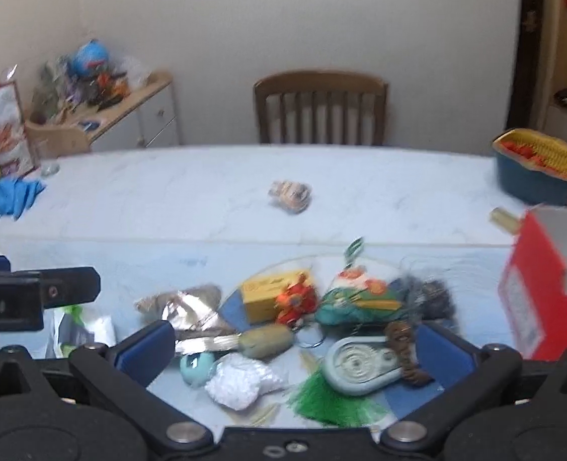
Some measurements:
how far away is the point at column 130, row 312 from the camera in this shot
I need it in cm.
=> The camera is 38.6 centimeters from the point at column 130, row 312.
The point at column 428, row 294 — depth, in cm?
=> 34.9 centimeters from the camera.
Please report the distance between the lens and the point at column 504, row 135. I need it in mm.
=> Maybe 560 millimeters.
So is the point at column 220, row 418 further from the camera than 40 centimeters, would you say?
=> Nope
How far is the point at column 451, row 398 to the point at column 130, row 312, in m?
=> Just about 0.385 meters.
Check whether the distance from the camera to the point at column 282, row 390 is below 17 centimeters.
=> Nope
